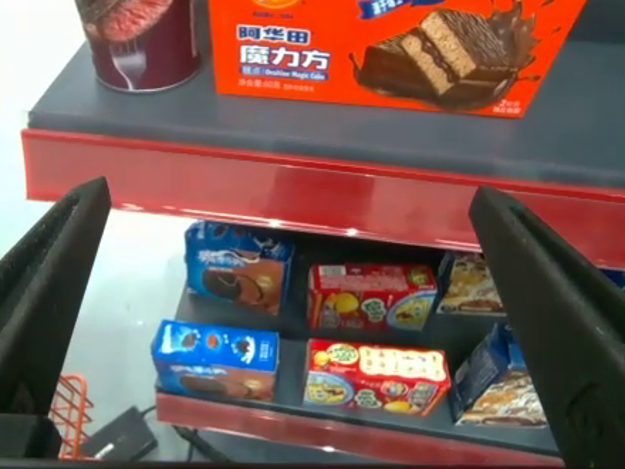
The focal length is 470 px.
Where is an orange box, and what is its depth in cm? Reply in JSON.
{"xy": [425, 36], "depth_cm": 22.6}
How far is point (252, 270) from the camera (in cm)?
56.7
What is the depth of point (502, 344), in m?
0.43
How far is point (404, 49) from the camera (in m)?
0.23
